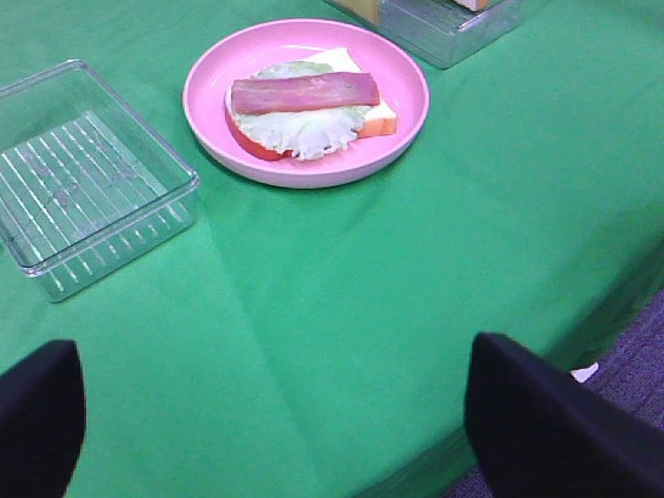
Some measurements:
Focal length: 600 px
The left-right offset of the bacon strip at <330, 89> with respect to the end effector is 55 millimeters to the right.
